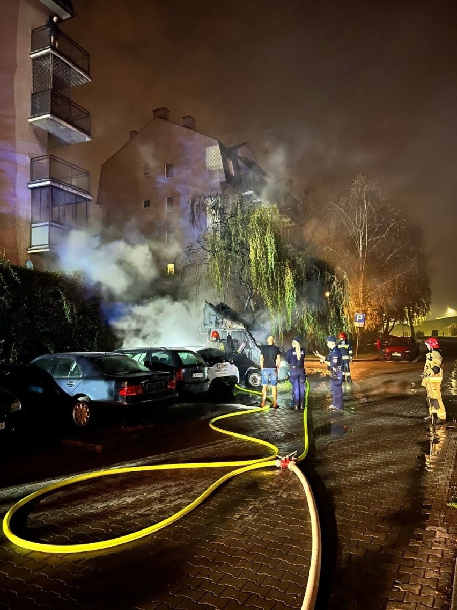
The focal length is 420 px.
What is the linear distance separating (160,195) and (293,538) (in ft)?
88.7

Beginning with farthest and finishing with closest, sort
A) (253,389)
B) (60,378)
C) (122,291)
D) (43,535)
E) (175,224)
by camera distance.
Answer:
(175,224) > (122,291) > (253,389) > (60,378) > (43,535)

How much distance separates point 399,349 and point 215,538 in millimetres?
23323

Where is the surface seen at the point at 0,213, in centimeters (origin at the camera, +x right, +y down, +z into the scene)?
(-926, -371, 1688)

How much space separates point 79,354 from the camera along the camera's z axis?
26.1ft

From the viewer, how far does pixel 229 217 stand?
17000mm

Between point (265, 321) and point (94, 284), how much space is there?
22.5ft

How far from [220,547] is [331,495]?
1.63 meters

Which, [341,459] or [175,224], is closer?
[341,459]

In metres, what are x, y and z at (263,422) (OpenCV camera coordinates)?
(0.70, 2.32, 8.24)

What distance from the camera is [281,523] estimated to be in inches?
152

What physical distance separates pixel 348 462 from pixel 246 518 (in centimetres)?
222

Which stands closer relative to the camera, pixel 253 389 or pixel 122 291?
pixel 253 389

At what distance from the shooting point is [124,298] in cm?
1728

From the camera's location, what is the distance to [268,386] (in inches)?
515

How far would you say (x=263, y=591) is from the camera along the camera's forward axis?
2.84m

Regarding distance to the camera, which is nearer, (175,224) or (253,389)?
(253,389)

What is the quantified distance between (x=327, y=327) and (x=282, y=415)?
10.1 metres

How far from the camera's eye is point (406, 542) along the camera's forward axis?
11.6 ft

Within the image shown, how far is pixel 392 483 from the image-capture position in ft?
16.0

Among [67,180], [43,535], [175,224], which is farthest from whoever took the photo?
[175,224]

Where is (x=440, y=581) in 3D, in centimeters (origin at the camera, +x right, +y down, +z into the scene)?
(151, 197, 297)

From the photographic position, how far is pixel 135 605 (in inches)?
107
